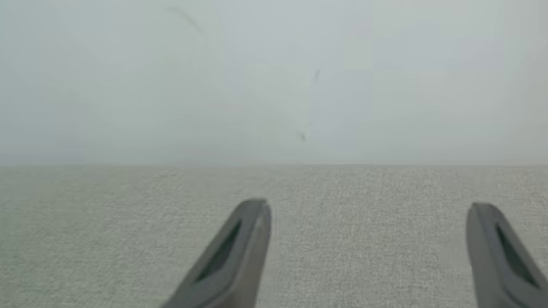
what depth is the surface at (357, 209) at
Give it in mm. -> 367 millimeters.
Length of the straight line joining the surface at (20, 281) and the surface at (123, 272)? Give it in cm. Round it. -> 6 centimeters.
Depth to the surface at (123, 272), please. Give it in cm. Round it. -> 33 centimeters.
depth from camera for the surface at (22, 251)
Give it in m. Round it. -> 0.36 meters.
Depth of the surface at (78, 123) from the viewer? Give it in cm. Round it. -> 79 centimeters.
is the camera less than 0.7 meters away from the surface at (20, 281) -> Yes.
